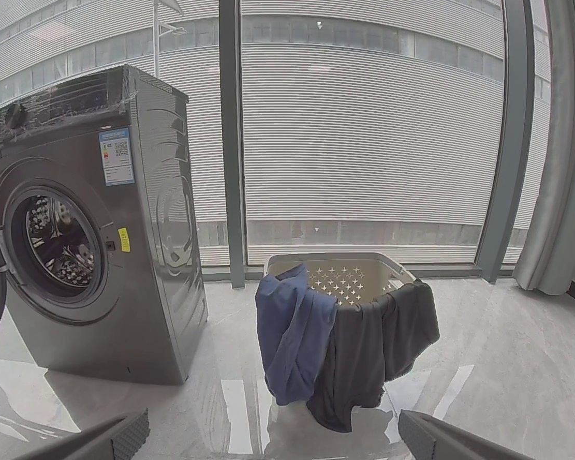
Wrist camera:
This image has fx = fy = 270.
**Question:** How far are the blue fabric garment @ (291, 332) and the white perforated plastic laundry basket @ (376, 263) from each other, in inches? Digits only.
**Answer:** 16.6

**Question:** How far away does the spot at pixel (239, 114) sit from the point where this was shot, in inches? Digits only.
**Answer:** 44.9

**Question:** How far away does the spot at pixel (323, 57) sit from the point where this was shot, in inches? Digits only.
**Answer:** 46.3

